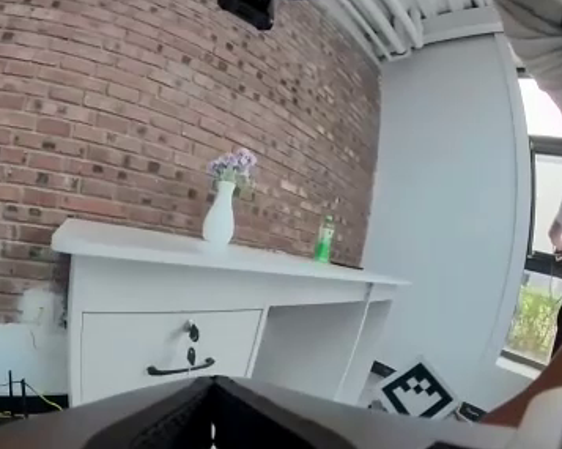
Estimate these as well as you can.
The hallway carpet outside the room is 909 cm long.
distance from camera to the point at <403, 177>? Maybe 189.6 centimeters.
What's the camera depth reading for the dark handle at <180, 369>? 27.6 centimeters from the camera.
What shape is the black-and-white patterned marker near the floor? Square
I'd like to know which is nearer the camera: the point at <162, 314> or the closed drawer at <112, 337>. It looks like the closed drawer at <112, 337> is nearer.
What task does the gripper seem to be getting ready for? It seems to be approaching the desk, perhaps to pull the drawer open.
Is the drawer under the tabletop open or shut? Shut
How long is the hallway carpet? 909 cm
